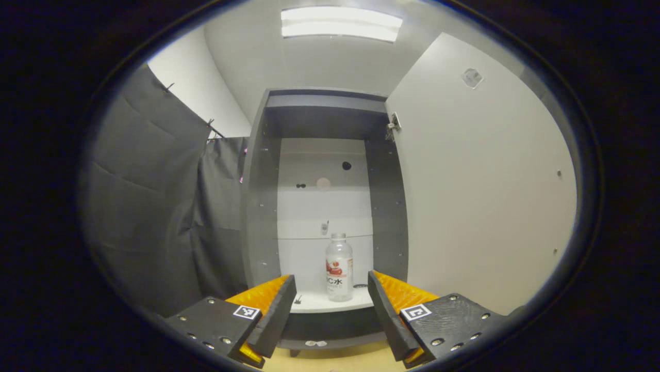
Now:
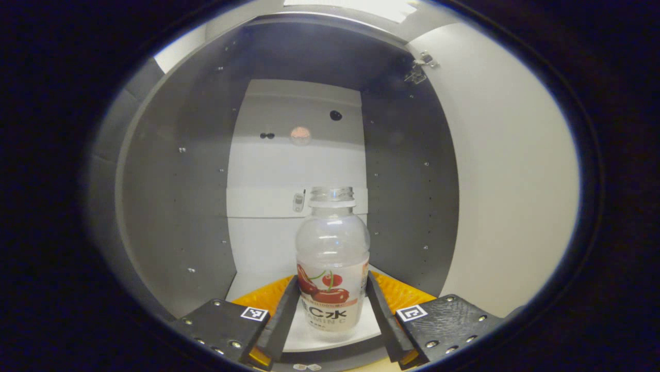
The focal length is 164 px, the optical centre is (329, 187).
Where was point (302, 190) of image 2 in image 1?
[326, 221]
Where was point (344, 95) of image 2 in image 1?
[352, 146]
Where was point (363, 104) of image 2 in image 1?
[366, 151]
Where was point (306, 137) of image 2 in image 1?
[327, 185]
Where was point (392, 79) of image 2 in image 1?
[380, 136]
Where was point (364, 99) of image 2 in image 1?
[367, 147]
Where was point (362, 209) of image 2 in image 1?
[368, 232]
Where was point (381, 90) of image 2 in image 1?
[375, 144]
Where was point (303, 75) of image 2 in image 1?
[319, 135]
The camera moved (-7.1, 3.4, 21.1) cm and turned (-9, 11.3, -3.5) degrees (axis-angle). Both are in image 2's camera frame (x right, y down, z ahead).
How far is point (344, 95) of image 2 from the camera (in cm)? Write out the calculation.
Match in image 1: (352, 146)
Lens distortion: too large to triangulate
Depth ≈ 47.3 cm
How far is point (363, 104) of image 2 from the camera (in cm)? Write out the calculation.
Match in image 1: (366, 151)
Lens distortion: too large to triangulate
Depth ≈ 46.8 cm
